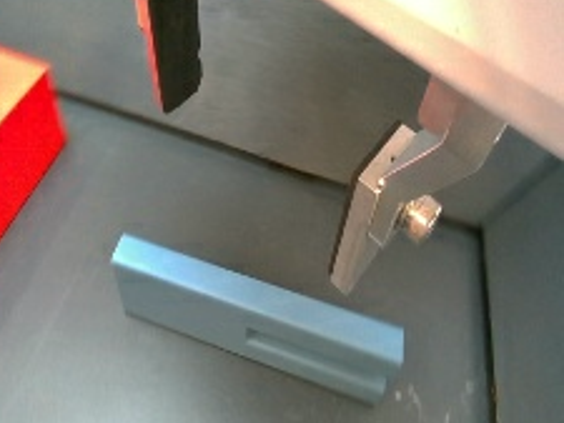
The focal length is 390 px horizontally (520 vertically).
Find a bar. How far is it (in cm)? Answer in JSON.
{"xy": [256, 314], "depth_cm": 19.5}
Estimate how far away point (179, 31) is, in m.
0.150
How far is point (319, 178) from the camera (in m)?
0.294
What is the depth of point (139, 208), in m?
0.274
